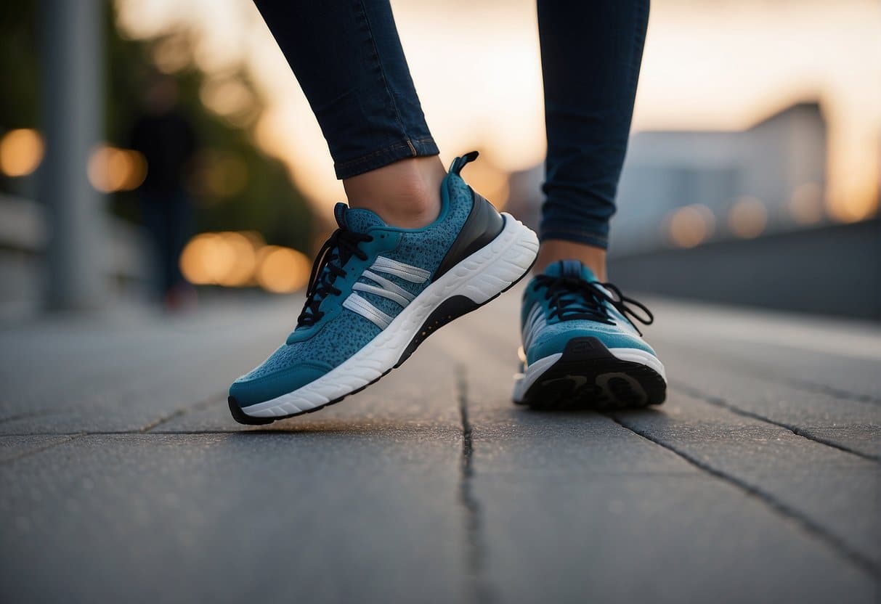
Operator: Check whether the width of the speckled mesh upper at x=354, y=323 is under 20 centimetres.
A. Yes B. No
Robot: A.
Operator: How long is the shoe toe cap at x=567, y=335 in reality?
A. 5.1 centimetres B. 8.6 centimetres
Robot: B.
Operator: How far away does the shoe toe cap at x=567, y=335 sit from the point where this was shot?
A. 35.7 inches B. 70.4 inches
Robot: A.
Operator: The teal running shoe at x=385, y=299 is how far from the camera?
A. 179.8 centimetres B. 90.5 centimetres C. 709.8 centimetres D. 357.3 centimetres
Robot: B.
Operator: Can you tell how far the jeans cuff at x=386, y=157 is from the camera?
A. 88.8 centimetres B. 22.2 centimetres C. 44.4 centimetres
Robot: A.
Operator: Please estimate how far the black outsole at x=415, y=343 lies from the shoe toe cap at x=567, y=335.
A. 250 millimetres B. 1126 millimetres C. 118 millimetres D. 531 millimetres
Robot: C.
